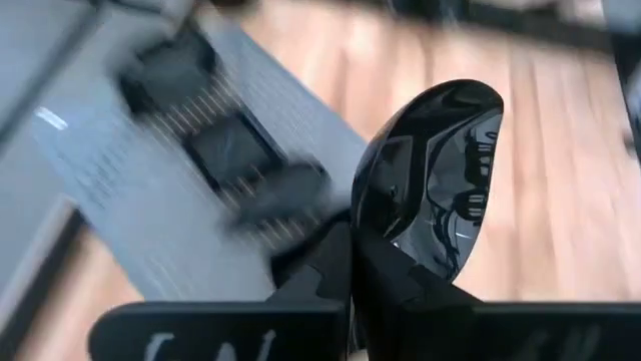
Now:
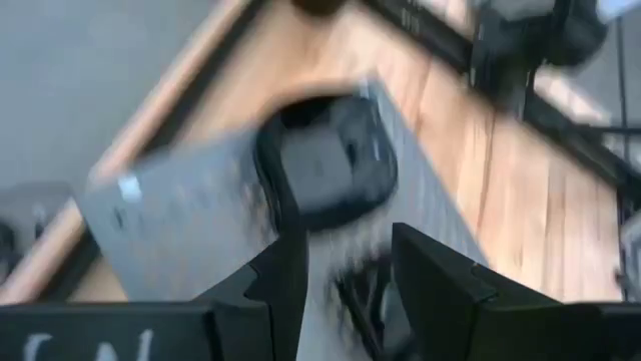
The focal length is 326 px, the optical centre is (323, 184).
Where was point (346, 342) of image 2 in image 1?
[202, 184]
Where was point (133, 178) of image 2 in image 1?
[56, 116]
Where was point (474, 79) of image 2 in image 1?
[396, 6]
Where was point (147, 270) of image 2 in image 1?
[65, 159]
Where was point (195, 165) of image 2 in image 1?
[93, 102]
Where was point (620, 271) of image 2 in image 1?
[631, 136]
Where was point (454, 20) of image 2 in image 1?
out of view
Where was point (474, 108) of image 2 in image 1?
[406, 30]
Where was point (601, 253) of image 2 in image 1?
[598, 122]
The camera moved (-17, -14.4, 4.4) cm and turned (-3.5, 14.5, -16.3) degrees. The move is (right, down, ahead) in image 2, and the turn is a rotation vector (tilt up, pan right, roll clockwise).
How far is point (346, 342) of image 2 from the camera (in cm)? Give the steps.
Match in image 1: (202, 184)
Lens distortion: small
Corrected for the turn = (202, 184) rotated by (3.5, -14.5, 16.3) degrees = (105, 111)
Disparity in x = 105 - 346 = -241 px
Pixels from centre = 105 - 323 = -218 px
Depth = (focal length · move right - pixels from centre · move ahead) / disparity = (326 · (-17) - (-218) · 4.4) / (-241) = (-5542 - (-959.2)) / (-241) = -4582.8 / (-241) = 19.0 cm
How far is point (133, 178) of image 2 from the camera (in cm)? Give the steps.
Match in image 1: (56, 116)
Lens distortion: small
Corrected for the turn = (56, 116) rotated by (3.5, -14.5, 16.3) degrees = (-84, -40)
Disparity in y = -40 - 178 = -218 px
Pixels from centre = -40 - 184 = -224 px
Depth = (focal length · move down - pixels from centre · move ahead) / disparity = (326 · (-14.4) - (-224) · 4.4) / (-218) = (-4694.4 - (-985.6)) / (-218) = -3708.8 / (-218) = 17.0 cm
